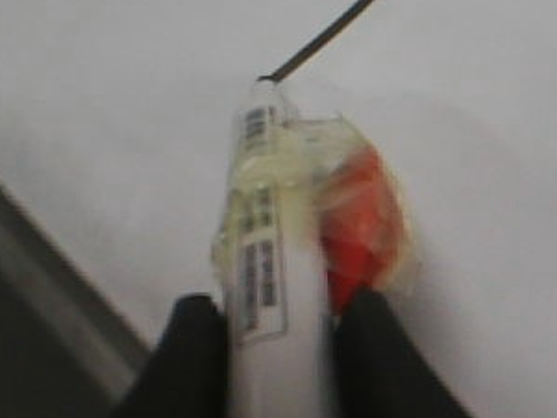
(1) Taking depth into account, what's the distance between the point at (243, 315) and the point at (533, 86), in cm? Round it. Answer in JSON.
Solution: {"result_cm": 9}
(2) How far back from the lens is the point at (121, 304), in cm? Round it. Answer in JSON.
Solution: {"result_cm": 24}
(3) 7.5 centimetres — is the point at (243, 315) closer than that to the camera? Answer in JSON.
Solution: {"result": false}
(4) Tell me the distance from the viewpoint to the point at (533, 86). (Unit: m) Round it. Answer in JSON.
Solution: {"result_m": 0.17}
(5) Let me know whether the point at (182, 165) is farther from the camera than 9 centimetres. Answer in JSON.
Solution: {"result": true}
